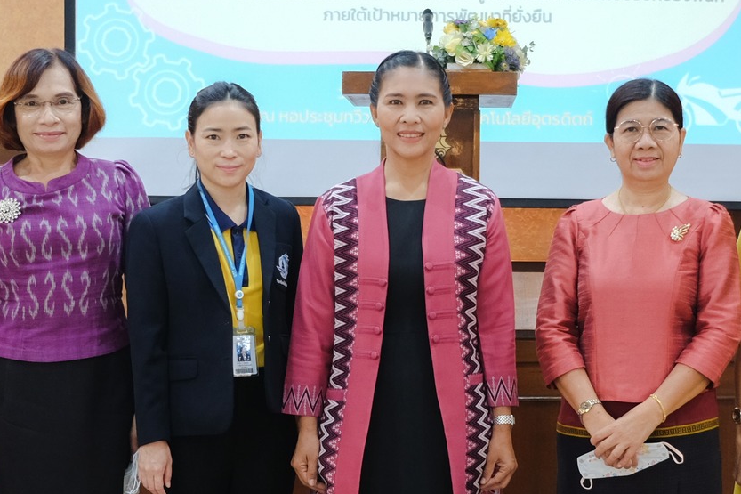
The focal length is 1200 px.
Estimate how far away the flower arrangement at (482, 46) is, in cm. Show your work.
Edge pixels: (437, 41), (532, 50)
Real size ≈ 31.3 cm
Size in pixels = √((532 - 437)² + (50 - 41)²) = 95 px
Distance = focal length · real size / size in pixels = 1200 · 31.3 / 95 = 395.4 cm
